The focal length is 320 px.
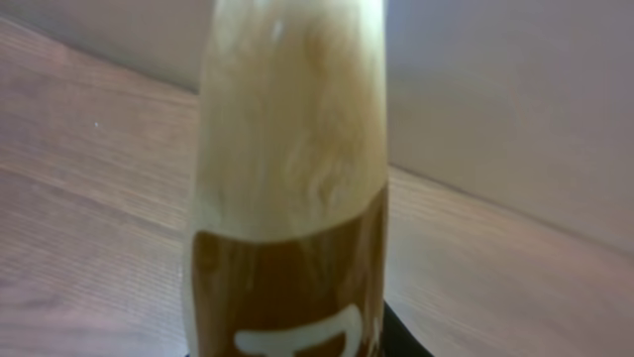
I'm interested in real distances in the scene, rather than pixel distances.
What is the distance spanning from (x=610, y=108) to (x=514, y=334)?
0.775 ft

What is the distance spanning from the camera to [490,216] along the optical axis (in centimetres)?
39.1

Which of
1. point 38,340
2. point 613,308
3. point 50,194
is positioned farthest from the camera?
point 613,308

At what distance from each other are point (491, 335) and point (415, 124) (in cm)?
23.4

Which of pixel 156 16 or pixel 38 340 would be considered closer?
pixel 38 340

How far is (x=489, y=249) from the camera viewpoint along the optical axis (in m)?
0.37

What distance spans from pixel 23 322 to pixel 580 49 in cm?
49.3

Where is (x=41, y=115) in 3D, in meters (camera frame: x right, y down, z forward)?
(-0.312, -0.070, 0.363)

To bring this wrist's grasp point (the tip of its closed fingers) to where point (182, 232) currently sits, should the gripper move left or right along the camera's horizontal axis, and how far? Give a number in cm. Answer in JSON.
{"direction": "left", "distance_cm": 13.6}

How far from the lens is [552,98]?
0.26 metres

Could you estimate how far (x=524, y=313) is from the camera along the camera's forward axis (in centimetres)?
34.6

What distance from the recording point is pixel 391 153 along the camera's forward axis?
0.39 metres

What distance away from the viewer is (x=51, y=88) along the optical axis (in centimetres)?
37.9

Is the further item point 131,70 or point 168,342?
point 131,70

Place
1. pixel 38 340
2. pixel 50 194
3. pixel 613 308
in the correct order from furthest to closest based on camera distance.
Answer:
1. pixel 613 308
2. pixel 50 194
3. pixel 38 340

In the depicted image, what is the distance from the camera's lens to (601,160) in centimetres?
30.0

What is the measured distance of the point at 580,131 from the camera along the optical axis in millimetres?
281

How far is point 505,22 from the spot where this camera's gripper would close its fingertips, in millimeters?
234

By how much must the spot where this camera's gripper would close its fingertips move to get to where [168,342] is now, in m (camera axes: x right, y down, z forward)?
(-0.131, 0.114, 0.193)

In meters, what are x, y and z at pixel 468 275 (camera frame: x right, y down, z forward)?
(0.171, 0.109, 0.356)

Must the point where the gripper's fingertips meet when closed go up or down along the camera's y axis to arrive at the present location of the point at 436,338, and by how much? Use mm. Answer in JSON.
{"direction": "down", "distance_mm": 128}

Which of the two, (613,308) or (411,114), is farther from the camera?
(613,308)

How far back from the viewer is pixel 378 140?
376 millimetres

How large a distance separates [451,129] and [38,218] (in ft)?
1.40

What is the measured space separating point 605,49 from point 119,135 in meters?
0.45

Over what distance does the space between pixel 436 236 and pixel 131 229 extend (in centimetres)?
33.1

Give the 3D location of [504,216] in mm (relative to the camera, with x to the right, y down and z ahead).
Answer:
(235, 49, 394)
